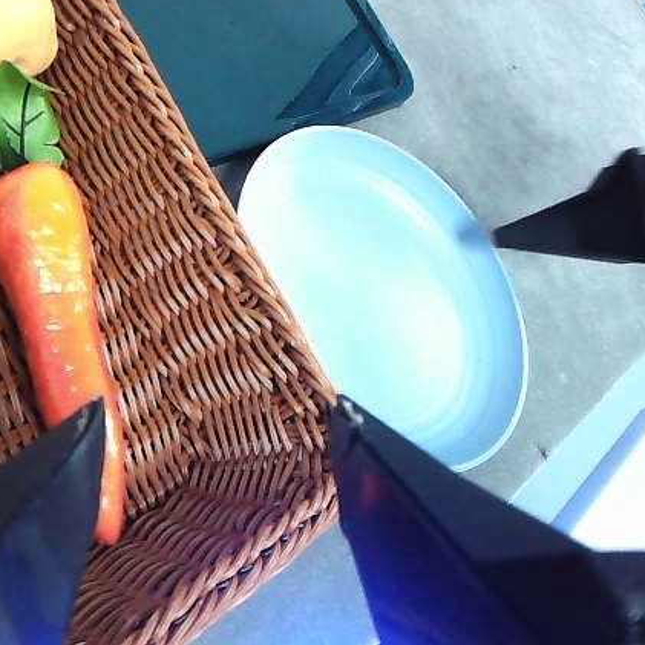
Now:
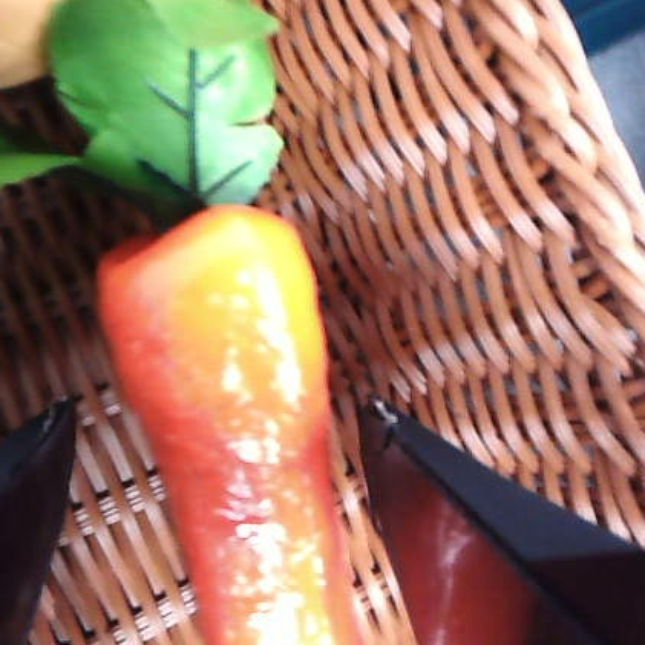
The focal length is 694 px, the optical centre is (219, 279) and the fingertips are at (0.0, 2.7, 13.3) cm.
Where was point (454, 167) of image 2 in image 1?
[141, 170]
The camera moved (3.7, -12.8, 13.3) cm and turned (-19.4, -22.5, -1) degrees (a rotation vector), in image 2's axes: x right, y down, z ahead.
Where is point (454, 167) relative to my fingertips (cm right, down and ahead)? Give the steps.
Match in image 1: (141, 170)
Lens distortion: small
Corrected for the turn = (141, 170) rotated by (19.4, 22.5, 1) degrees = (434, -107)
Disparity in y = -107 - 167 = -274 px
Pixels from centre = -107 - 279 = -386 px
Depth = (focal length * move down - pixels from centre * move ahead) / disparity = (694 * (-12.8) - (-386) * 13.3) / (-274) = (-8883.2 - (-5133.8)) / (-274) = -3749.4 / (-274) = 13.7 cm
Right of the camera = (x - centre x) * depth / focal length = (454 - 219) * 13.7 / 694 = 4.6 cm
Down from the camera = (y - centre y) * depth / focal length = (167 - 279) * 13.7 / 694 = -2.2 cm
From the fingertips = (right, down, depth) - fingertips = (4.6, -2.2, 13.7) - (0.0, 2.7, 13.3) = (4.6, -4.9, 0.4) cm
Would the fingertips close on that exact spot? no
